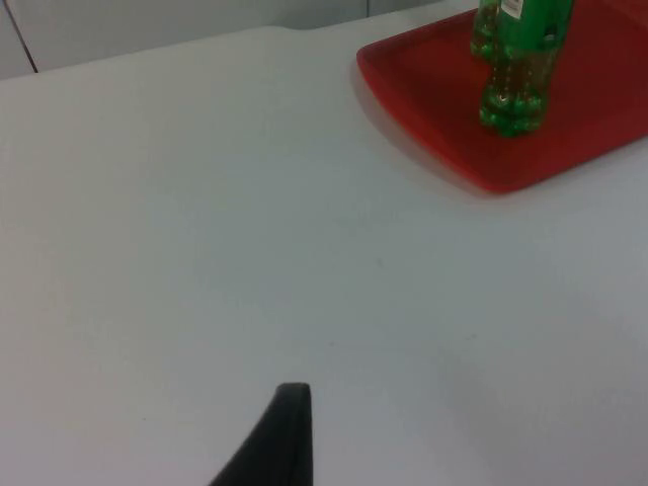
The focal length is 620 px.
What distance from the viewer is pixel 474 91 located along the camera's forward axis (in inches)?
25.33

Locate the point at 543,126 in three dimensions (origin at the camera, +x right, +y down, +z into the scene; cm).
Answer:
(20.8, -12.4, 60.4)

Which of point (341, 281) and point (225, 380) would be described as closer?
point (225, 380)

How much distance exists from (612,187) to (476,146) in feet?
0.406

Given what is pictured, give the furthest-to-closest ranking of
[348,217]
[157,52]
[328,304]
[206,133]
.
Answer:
[157,52], [206,133], [348,217], [328,304]

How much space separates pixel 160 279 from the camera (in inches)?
19.68

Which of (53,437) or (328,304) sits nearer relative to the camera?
(53,437)

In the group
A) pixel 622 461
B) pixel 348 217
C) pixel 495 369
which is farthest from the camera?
pixel 348 217

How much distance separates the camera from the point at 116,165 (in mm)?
592

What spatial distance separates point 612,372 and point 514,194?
18.0 centimetres

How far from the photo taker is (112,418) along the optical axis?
0.424m

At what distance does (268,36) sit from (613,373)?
1.708 ft

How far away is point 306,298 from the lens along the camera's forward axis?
1.588 ft

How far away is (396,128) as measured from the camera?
615 millimetres

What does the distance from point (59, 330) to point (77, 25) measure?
1.207ft

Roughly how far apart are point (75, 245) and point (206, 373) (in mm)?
176

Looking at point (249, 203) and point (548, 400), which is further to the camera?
point (249, 203)

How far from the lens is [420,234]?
1.720ft

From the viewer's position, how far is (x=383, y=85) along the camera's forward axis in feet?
2.019

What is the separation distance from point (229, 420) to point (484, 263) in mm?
234

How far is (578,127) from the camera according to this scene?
0.602m

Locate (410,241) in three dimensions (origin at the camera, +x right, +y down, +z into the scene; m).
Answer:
(0.069, -0.011, 0.519)

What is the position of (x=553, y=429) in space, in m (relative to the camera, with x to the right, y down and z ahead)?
(0.148, 0.115, 0.410)
